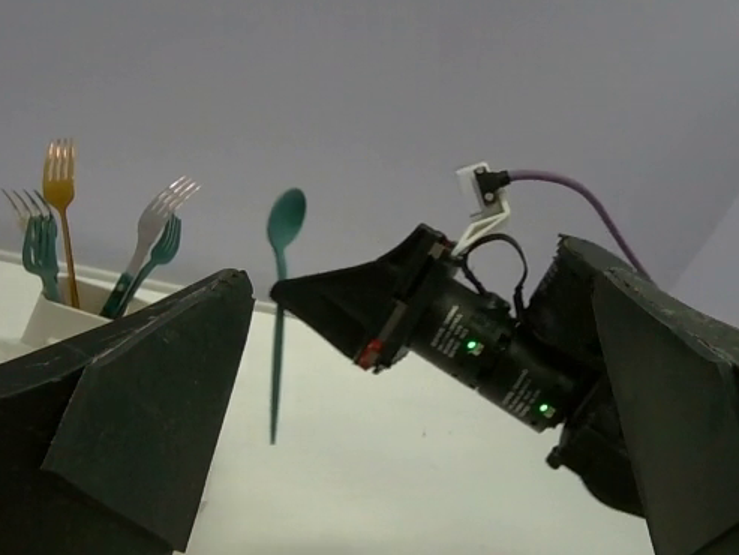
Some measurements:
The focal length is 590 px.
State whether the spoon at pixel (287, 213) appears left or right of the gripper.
Going by the photo, left.
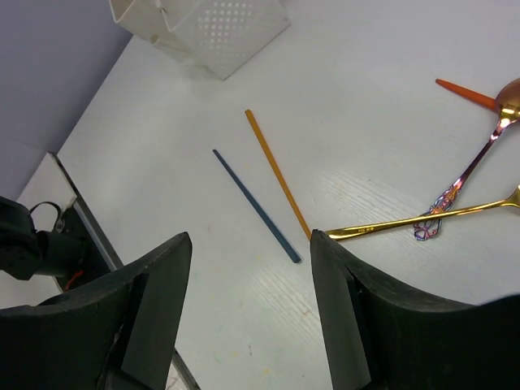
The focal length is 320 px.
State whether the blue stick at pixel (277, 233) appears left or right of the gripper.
Going by the photo, right.
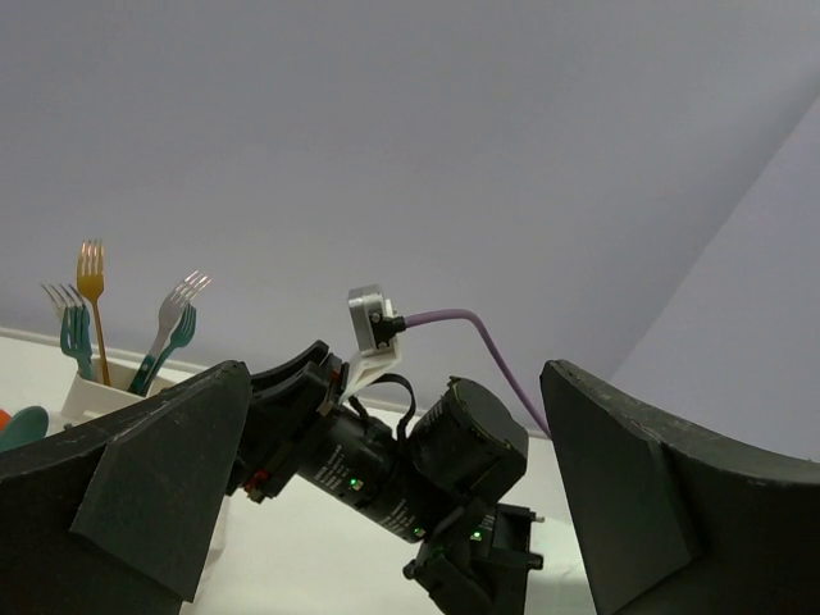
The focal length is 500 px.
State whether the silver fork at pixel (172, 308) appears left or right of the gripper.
Going by the photo, left.
